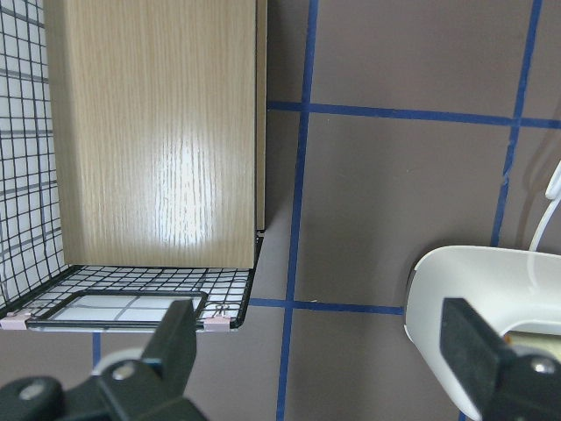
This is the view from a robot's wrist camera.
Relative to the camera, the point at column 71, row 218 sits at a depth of 40 centimetres.
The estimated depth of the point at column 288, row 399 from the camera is 51 centimetres.
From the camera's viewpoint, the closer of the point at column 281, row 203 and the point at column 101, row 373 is the point at column 101, row 373.
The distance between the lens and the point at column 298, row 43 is 45 centimetres.
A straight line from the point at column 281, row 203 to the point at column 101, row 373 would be 38 centimetres long.
